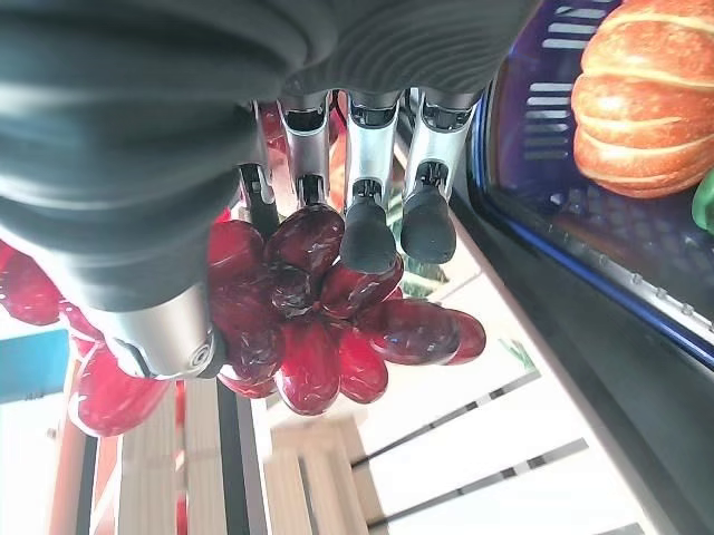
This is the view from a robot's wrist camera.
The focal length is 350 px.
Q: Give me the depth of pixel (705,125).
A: 27.0 cm.
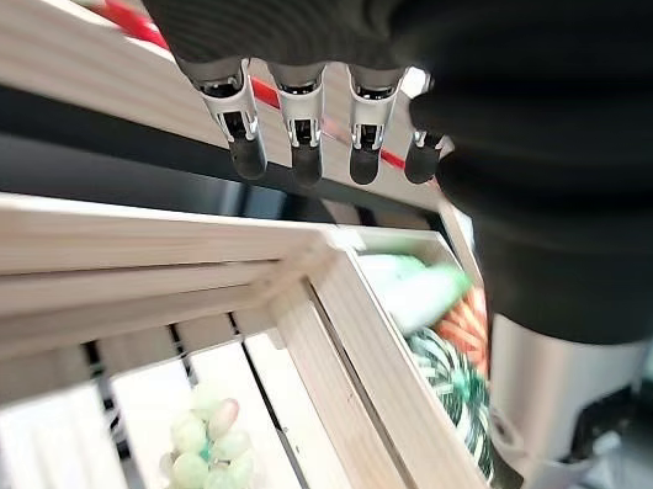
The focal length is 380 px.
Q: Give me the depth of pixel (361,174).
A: 18.9 cm.
